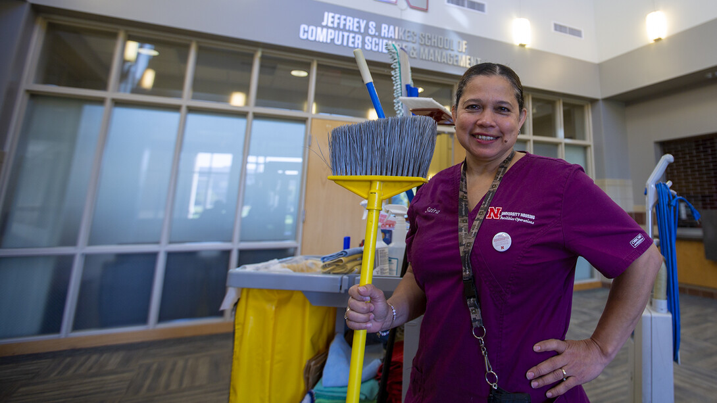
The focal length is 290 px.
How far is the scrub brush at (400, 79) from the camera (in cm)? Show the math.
Edge pixels: (397, 44), (406, 115)
True size parallel to the image plane ~ 31.6 cm
Size in the image = sqrt((406 - 397)**2 + (115 - 44)**2) = 72 px
Depth = focal length * true size / size in the image = 290 * 31.6 / 72 = 127.3 cm
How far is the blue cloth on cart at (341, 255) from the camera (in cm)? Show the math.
Edge pixels: (320, 259), (363, 249)
True size parallel to the image plane ~ 19.3 cm
Size in the image = sqrt((363 - 320)**2 + (259 - 249)**2) = 44 px
Depth = focal length * true size / size in the image = 290 * 19.3 / 44 = 127.2 cm
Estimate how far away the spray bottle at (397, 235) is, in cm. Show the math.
Edge pixels: (396, 204), (396, 276)
True size parallel to the image plane ~ 32.1 cm
Size in the image = 276 - 204 = 72 px
Depth = focal length * true size / size in the image = 290 * 32.1 / 72 = 129.3 cm
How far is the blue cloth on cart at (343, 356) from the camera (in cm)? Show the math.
Edge pixels: (325, 362), (380, 362)
True size parallel to the image plane ~ 21.7 cm
Size in the image = 380 - 325 = 55 px
Depth = focal length * true size / size in the image = 290 * 21.7 / 55 = 114.4 cm
